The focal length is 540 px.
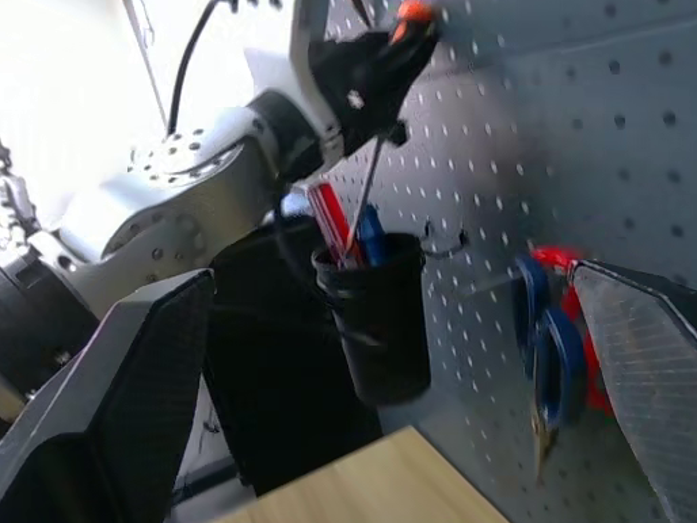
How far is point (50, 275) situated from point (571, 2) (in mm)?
256

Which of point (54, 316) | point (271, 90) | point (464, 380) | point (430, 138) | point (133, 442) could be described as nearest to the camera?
point (133, 442)

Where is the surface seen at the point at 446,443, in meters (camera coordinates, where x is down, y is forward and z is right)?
(0.200, 0.600, 0.108)

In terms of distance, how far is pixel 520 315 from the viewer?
12.83 inches

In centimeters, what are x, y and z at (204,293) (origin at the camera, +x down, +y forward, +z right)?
(0.6, 10.0, -2.7)

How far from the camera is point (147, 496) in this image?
0.074m

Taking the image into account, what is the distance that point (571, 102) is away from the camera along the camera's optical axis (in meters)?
0.259

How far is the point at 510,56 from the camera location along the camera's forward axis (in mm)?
283

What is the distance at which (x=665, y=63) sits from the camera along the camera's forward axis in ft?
0.691

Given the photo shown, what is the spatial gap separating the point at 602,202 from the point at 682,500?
21.8cm

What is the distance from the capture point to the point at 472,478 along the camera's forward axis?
55.5cm

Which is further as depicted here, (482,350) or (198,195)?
(482,350)

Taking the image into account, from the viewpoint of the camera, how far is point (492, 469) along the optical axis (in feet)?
1.672

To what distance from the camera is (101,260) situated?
22.2 cm

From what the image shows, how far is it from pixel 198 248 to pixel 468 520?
14.32 inches

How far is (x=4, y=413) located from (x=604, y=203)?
11.36 inches

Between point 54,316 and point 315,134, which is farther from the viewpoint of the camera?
point 315,134
